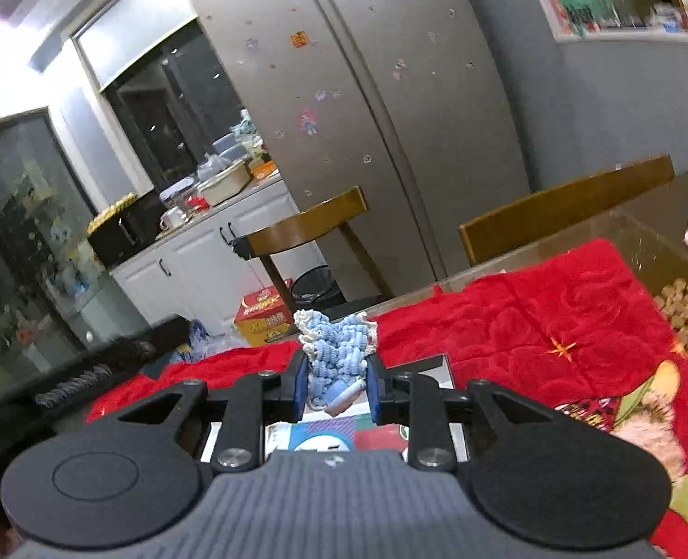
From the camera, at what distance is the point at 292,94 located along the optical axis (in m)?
1.066

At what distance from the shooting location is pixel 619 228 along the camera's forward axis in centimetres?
37.7

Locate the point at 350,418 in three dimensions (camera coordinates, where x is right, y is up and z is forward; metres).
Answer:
(0.007, -0.138, 0.322)

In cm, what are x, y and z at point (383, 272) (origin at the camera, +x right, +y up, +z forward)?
(16.6, 3.0, 142.6)

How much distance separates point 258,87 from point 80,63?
170.2cm

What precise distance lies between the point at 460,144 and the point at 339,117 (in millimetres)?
459

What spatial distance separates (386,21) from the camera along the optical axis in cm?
93.1

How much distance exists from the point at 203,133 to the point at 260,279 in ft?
3.278

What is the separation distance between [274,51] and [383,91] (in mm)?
408

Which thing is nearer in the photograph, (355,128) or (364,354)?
(364,354)

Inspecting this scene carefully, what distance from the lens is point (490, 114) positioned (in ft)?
3.608

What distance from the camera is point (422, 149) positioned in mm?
1173

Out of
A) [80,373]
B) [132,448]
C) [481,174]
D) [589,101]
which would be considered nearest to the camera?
[132,448]

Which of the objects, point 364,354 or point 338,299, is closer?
point 364,354

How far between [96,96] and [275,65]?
5.178 ft

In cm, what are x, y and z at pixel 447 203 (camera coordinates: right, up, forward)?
(40.6, 29.4, 127.8)

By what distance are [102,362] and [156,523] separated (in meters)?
0.108

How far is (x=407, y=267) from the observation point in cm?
141.5

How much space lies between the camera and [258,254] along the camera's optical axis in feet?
3.489

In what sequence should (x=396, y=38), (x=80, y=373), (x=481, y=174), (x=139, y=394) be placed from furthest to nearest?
(x=481, y=174), (x=396, y=38), (x=139, y=394), (x=80, y=373)

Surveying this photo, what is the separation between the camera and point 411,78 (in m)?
1.041

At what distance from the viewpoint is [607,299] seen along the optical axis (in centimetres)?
28.5

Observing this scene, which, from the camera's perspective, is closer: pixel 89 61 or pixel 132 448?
pixel 132 448
